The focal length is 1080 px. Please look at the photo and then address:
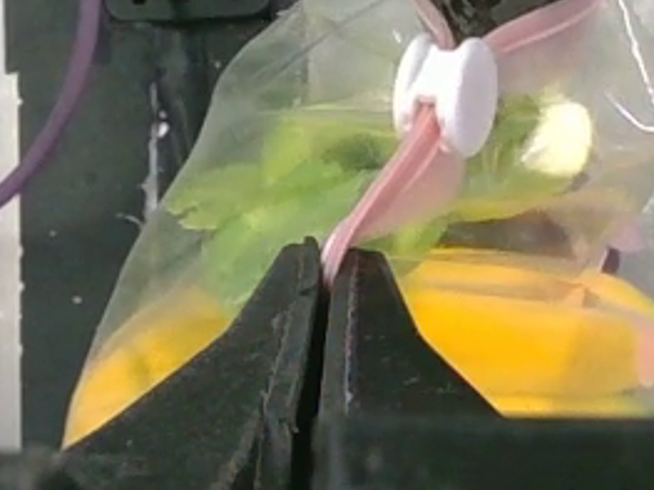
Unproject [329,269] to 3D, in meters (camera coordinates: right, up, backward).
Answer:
(0.000, -0.003, -0.134)

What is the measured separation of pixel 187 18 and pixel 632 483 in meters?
0.43

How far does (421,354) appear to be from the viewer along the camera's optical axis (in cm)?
10.2

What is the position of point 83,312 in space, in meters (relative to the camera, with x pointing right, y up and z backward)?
(-0.097, -0.026, -0.443)

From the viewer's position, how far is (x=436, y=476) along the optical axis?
34 mm

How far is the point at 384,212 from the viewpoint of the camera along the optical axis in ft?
0.49

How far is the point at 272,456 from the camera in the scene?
8.1cm

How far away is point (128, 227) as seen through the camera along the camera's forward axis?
44.5cm

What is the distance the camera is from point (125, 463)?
0.251 feet

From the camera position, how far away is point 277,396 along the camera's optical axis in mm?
93

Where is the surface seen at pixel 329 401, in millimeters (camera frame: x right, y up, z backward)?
(0, -13, -93)

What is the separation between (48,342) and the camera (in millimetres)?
443

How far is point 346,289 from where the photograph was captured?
123 mm
